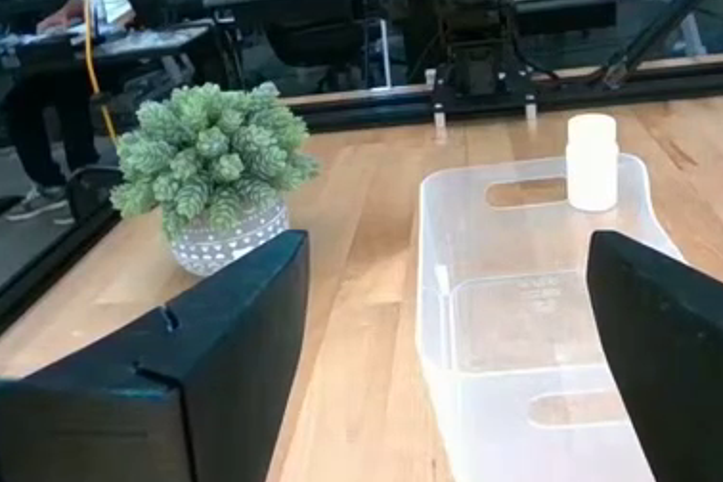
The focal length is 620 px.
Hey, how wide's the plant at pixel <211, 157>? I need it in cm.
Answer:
13.0cm
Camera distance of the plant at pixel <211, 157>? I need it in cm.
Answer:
43.1cm
